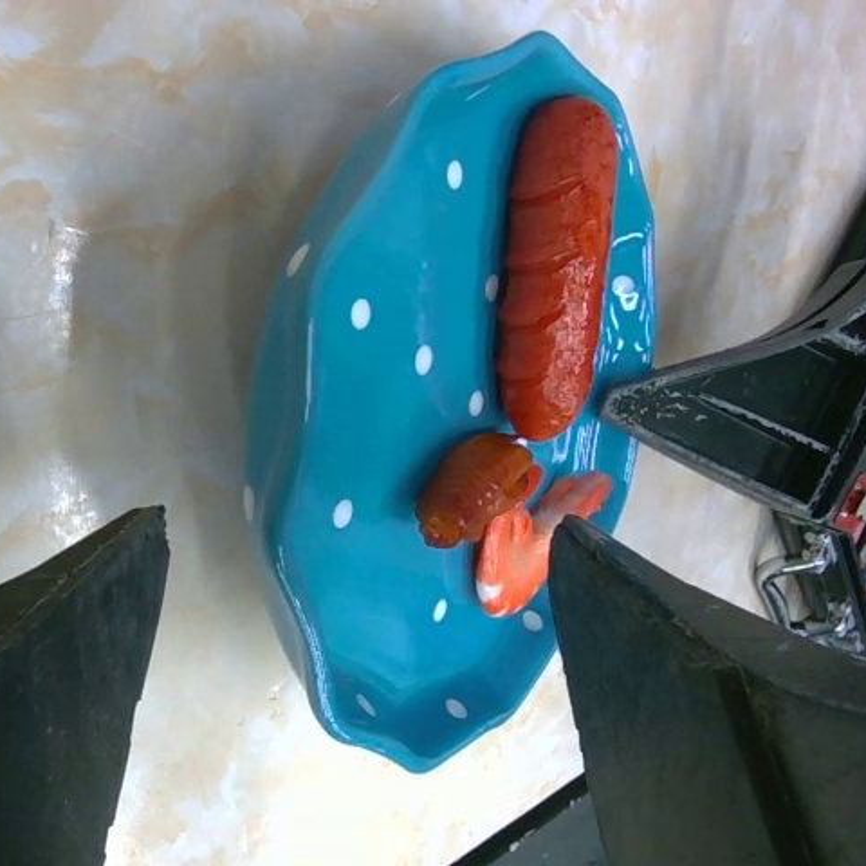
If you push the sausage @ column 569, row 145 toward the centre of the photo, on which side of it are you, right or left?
right
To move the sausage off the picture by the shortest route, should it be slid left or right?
right
